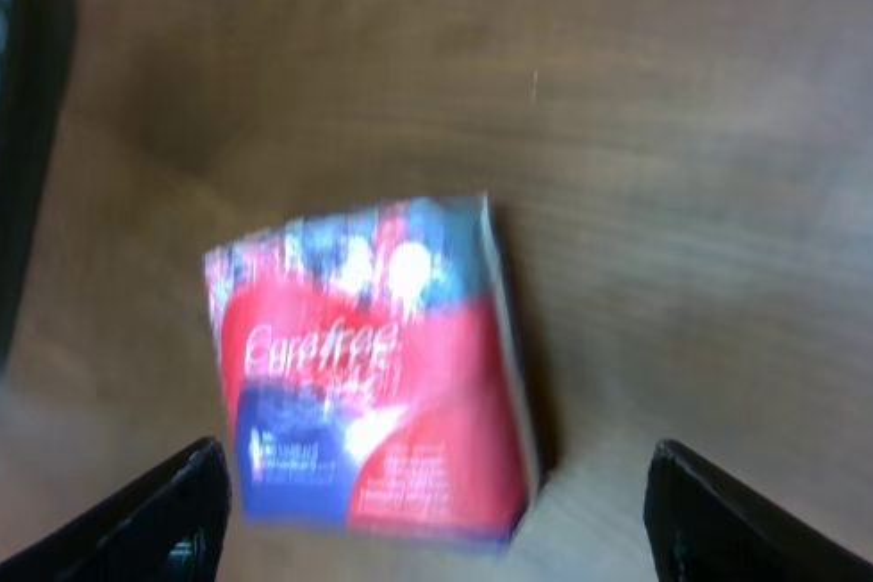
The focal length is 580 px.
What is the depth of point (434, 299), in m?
0.20
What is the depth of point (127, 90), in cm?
37.5
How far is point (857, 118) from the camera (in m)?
0.18
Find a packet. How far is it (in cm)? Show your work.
Pixel: (377, 409)
Edges: (343, 214), (398, 534)
Size in pixels = √((398 − 343)² + (534 − 214)²) = 325 px
Real size ≈ 11.7 cm
Depth = focal length × real size / size in pixels = 580 × 11.7 / 325 = 20.9 cm
